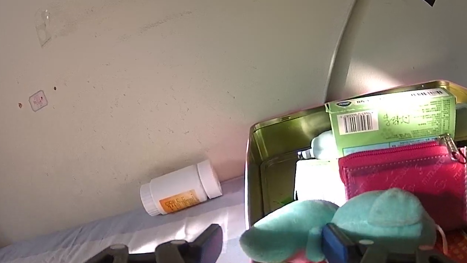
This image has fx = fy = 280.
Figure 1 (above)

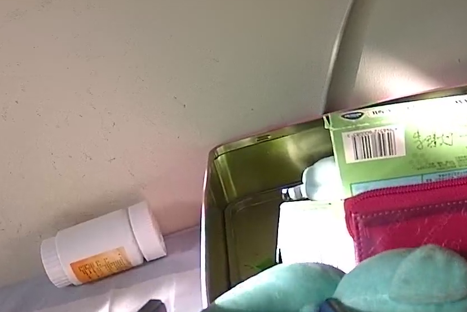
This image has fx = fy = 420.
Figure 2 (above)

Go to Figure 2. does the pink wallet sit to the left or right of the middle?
Right
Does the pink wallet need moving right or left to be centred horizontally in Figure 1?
Left
